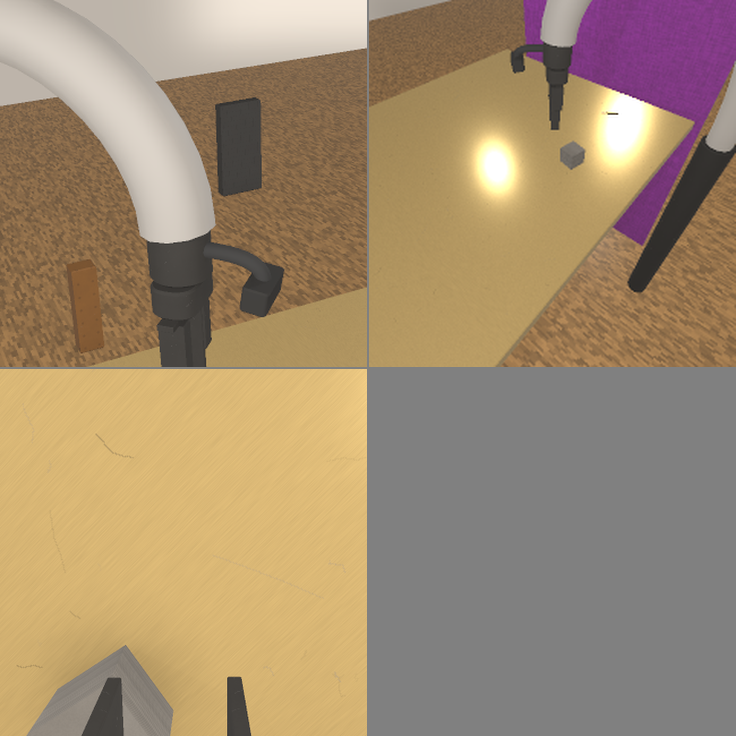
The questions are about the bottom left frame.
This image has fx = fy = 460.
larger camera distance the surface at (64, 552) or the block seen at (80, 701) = the surface at (64, 552)
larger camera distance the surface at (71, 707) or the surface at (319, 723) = the surface at (319, 723)
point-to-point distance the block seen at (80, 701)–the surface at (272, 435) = 147 millimeters
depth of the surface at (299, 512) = 222 millimeters
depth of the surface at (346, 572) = 226 millimeters
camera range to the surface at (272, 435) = 216 millimeters
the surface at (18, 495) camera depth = 227 millimeters
